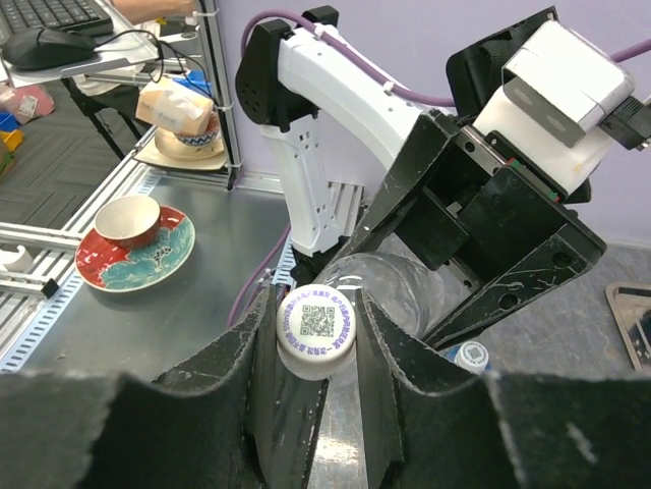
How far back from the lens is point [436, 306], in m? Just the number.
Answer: 0.220
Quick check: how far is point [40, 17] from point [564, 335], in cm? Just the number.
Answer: 94.5
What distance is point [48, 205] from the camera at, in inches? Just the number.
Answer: 82.4
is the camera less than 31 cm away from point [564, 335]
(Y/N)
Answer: N
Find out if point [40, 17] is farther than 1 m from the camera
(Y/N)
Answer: N
